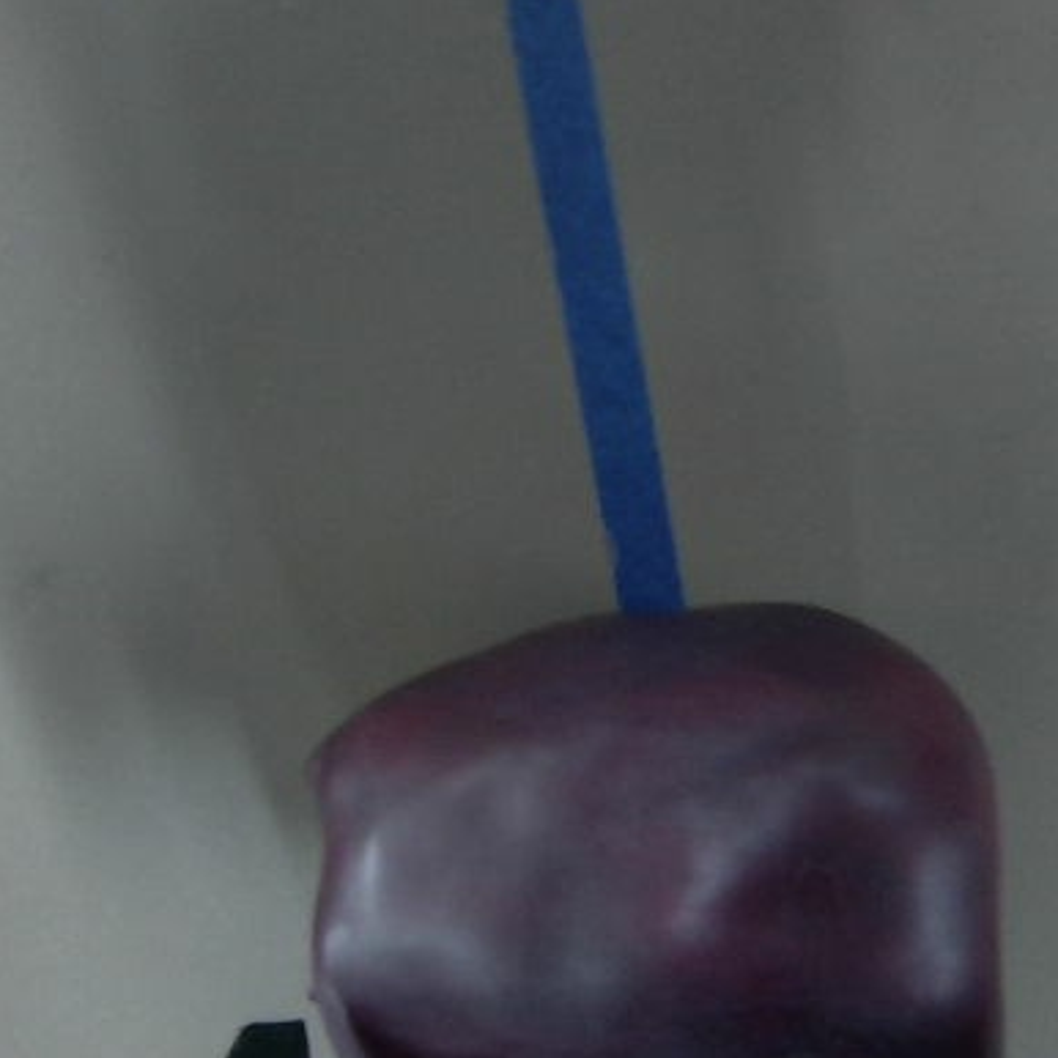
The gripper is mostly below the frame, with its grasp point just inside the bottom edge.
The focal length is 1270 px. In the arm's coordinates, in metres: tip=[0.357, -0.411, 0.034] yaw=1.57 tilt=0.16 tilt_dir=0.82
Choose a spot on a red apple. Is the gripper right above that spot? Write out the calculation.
Red apple: pixel (659, 900)
Going straight down, the gripper lands at: (689, 1044)
Gap right in the picture ≈ -0.007 m
Gap up in the picture ≈ 0.030 m
Picture right, in the arm's axes = (cos(yaw), sin(yaw)) = (cos(1.57), sin(1.57)) = (0.001, 1.000)
Picture up, in the arm's axes = (-sin(yaw), cos(yaw)) = (-1.000, 0.001)
Move = gap right * picture right + gap up * picture up = -0.007 * (0.001, 1.000) + 0.030 * (-1.000, 0.001) = (-0.030, -0.007) m
Target = tip + move = (0.357, -0.411) + (-0.030, -0.007) = (0.327, -0.418) m
Length of the move = sqrt((-0.030)^2 + (-0.007)^2) = 0.031 m
Lined up (within 0.02 m)? 0.031 >= 0.02, so no
